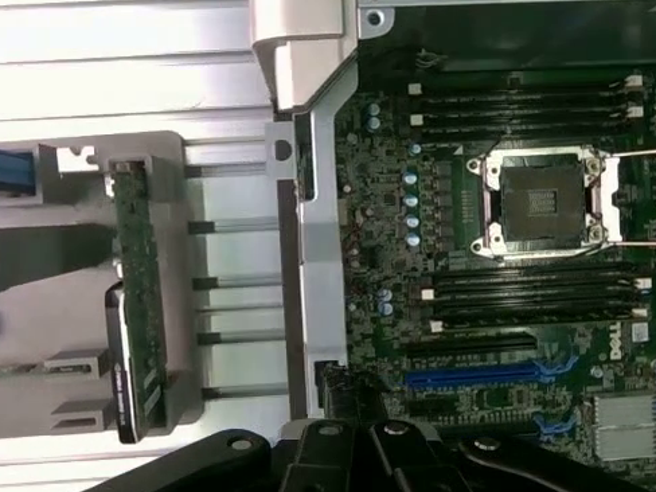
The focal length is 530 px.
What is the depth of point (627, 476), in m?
0.372
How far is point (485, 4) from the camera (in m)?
0.212
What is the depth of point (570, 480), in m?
0.090
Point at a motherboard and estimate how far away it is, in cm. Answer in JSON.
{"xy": [539, 241], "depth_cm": 36.2}
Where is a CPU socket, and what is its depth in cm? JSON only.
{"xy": [539, 192], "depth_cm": 36.1}
